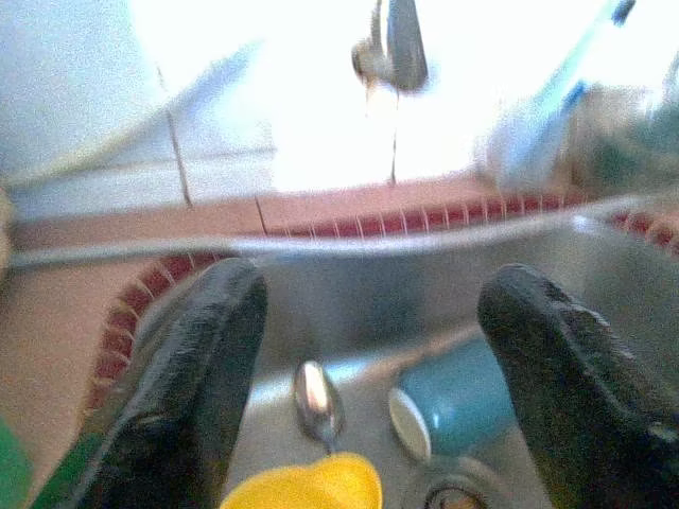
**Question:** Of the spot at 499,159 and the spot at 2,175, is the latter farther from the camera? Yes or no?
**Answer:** no

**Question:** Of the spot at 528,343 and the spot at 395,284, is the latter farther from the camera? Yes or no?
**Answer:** yes

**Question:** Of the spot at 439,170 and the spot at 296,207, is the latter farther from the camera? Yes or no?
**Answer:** no

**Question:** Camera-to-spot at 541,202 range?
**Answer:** 0.383 metres

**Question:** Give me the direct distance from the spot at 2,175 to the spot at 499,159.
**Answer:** 0.390 metres

